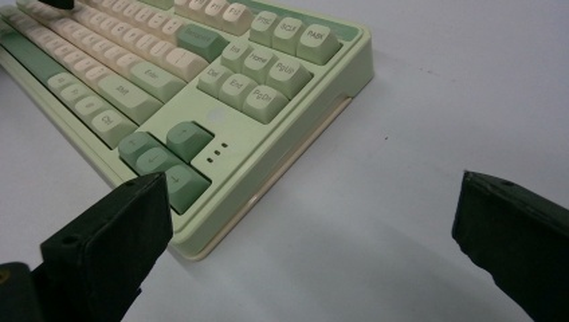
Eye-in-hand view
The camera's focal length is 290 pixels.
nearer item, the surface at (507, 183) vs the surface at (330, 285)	surface at (507, 183)
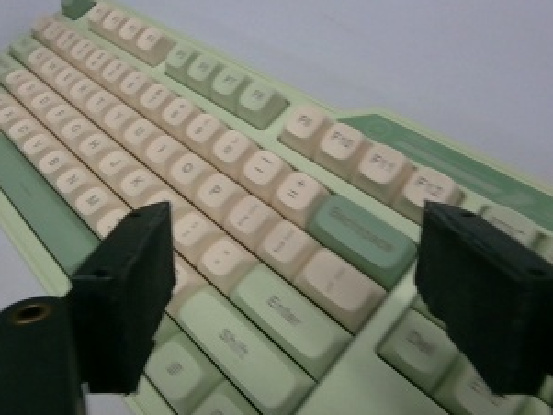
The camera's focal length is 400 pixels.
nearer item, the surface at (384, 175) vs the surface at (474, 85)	surface at (384, 175)
